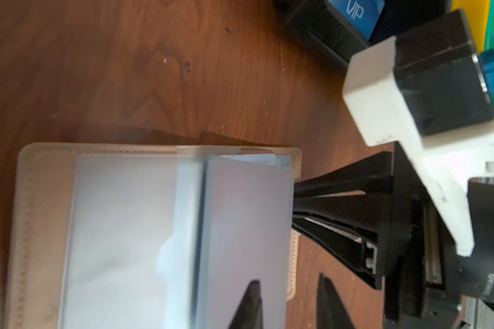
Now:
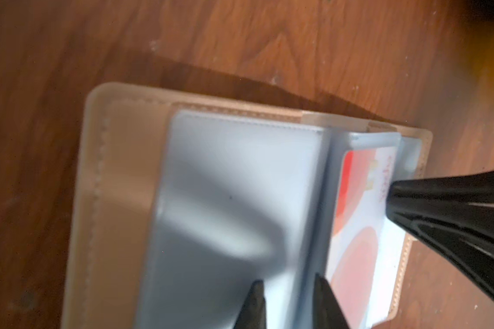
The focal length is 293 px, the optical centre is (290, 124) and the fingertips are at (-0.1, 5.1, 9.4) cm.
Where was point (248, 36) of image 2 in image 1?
[126, 102]
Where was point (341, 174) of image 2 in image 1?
[215, 184]
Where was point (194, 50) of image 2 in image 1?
[85, 115]
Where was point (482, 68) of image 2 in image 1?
[339, 102]
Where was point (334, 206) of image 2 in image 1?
[210, 210]
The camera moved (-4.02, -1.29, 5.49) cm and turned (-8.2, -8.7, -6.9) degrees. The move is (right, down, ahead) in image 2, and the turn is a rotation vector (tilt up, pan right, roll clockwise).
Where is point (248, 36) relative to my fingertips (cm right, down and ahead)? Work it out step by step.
Match in image 1: (126, 102)
Lens distortion: small
With the camera's turn undone = (126, 102) rotated by (8.2, 8.7, 6.9) degrees = (183, 46)
Disparity in x = 183 - 248 = -65 px
Pixels from centre = 183 - 290 = -107 px
Depth = (focal length * move right - pixels from centre * move ahead) / disparity = (293 * (-4.02) - (-107) * 5.49) / (-65) = (-1177.86 - (-587.43)) / (-65) = -590.43 / (-65) = 9.1 cm
Right of the camera = (x - centre x) * depth / focal length = (248 - 290) * 9.1 / 293 = -1.3 cm
Down from the camera = (y - centre y) * depth / focal length = (36 - 124) * 9.1 / 293 = -2.7 cm
Offset = (right, down, depth) - fingertips = (-1.3, -2.7, 9.1) - (-0.1, 5.1, 9.4) = (-1.2, -7.8, -0.3) cm
Between the fingers? no
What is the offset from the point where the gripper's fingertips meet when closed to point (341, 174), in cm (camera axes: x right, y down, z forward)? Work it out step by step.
Match in image 1: (215, 184)
Lens distortion: small
With the camera's turn undone = (215, 184) rotated by (8.2, 8.7, 6.9) degrees = (258, 134)
Disparity in x = 258 - 341 = -83 px
Pixels from centre = 258 - 290 = -32 px
Depth = (focal length * move right - pixels from centre * move ahead) / disparity = (293 * (-4.02) - (-32) * 5.49) / (-83) = (-1177.86 - (-175.68)) / (-83) = -1002.18 / (-83) = 12.1 cm
Right of the camera = (x - centre x) * depth / focal length = (341 - 290) * 12.1 / 293 = 2.1 cm
Down from the camera = (y - centre y) * depth / focal length = (174 - 124) * 12.1 / 293 = 2.1 cm
Offset = (right, down, depth) - fingertips = (2.1, 2.1, 12.1) - (-0.1, 5.1, 9.4) = (2.2, -3.0, 2.7) cm
Between the fingers? no
